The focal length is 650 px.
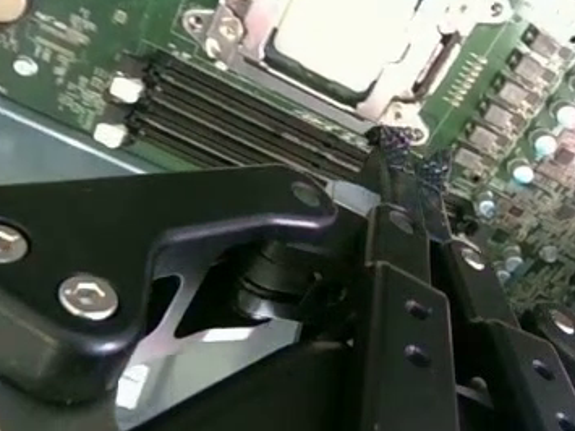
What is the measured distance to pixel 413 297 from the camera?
0.309 ft

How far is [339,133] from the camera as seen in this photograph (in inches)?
10.13

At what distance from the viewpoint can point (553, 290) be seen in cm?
28.7

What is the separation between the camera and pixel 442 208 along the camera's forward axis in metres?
0.14

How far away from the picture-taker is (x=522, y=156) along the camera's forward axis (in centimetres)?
25.4

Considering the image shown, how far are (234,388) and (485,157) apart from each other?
0.20m

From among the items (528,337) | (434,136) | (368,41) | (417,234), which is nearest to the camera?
(528,337)

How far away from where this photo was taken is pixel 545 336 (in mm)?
107

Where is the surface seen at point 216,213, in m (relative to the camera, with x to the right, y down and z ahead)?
(-0.011, 0.000, 0.098)

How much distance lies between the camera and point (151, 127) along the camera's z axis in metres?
0.26

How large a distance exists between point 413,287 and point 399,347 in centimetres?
1.7

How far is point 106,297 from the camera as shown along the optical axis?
7.5 cm

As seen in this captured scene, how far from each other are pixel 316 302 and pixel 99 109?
0.18 metres

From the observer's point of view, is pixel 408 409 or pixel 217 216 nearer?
pixel 408 409

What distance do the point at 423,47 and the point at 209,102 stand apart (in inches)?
3.33

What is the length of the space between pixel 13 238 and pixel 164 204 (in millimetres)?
23

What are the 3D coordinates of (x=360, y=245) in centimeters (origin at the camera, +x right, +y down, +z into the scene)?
(1.3, 0.5, 11.3)

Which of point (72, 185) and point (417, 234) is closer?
point (72, 185)

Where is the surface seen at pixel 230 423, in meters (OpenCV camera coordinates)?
(-0.006, 0.023, 0.070)

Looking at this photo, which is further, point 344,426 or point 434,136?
point 434,136

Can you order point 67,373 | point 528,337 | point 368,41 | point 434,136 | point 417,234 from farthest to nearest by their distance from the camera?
point 434,136, point 368,41, point 417,234, point 528,337, point 67,373

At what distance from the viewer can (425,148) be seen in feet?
0.84
